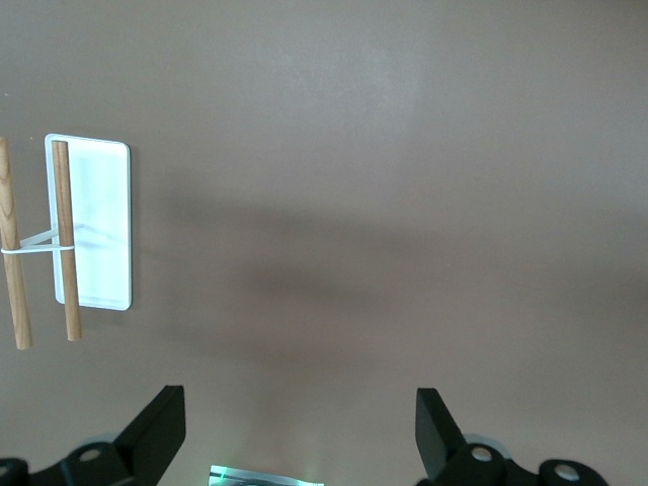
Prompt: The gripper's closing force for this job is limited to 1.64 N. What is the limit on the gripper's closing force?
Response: 1.64 N

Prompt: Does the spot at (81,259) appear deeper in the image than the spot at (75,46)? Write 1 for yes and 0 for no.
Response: 1

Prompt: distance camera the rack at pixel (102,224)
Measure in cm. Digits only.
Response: 53.8

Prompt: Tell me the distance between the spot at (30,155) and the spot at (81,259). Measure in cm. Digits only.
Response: 15.1

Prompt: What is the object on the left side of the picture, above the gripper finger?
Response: It is a rack-like holder with two upright rods and a pale rectangular panel.

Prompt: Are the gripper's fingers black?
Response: Yes, they are black.

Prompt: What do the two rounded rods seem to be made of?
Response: Light-coloured wood

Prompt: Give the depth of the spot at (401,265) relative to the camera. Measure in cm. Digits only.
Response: 55.8

